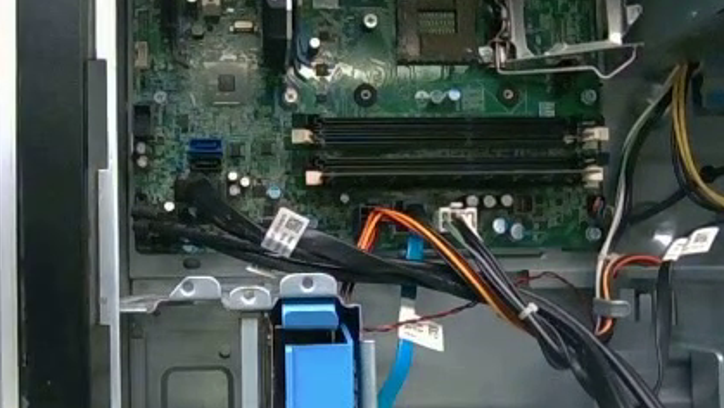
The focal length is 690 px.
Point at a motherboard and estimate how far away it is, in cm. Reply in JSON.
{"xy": [363, 25], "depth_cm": 35.2}
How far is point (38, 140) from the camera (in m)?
0.19
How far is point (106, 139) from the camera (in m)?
0.20
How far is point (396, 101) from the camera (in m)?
0.35
